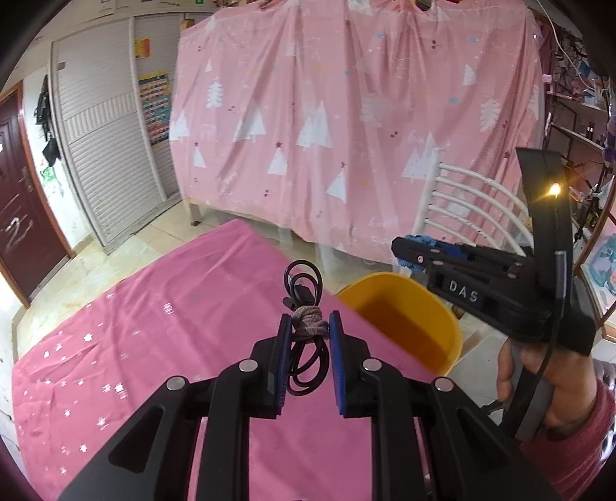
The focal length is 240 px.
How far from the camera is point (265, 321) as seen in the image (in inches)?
9.33

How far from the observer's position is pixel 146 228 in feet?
5.748

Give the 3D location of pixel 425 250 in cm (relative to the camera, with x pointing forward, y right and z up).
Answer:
(16.6, 8.9, 0.9)

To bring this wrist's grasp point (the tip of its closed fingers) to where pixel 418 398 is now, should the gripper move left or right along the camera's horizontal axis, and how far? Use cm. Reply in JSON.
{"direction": "right", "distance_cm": 3.7}

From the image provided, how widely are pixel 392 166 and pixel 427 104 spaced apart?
32.7cm

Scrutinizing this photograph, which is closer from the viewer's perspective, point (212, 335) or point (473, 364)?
point (212, 335)

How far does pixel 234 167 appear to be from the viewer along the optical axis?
1209mm

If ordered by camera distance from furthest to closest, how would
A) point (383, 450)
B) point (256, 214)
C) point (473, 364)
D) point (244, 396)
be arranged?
point (256, 214)
point (473, 364)
point (244, 396)
point (383, 450)

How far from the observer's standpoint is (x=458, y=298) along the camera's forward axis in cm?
11.9

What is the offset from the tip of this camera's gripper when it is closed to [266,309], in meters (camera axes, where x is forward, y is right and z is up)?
(0.119, -0.046, -0.015)

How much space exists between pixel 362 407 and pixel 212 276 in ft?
0.857

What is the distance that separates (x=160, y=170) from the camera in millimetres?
1761

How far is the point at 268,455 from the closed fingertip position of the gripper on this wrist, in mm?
121

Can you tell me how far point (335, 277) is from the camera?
50.23 inches

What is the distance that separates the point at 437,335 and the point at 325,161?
2.781 feet

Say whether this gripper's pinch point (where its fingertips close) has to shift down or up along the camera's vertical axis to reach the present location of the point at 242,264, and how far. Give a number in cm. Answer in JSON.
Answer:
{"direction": "up", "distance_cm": 3.2}

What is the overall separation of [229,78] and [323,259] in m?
1.124

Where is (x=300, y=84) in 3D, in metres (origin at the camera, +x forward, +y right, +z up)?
(0.854, -0.042, 0.814)

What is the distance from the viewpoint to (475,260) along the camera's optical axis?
0.581ft

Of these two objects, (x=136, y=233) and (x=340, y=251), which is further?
(x=136, y=233)

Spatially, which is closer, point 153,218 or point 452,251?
point 452,251

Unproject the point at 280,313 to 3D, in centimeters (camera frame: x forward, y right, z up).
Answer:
(24.4, -3.1, -5.3)

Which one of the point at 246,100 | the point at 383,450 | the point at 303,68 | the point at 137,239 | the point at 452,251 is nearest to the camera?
the point at 383,450

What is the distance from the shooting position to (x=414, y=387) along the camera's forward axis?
0.070 meters

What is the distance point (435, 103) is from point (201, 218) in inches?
70.07

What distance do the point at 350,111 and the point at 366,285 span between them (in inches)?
29.94

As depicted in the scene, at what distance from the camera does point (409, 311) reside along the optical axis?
0.445 meters
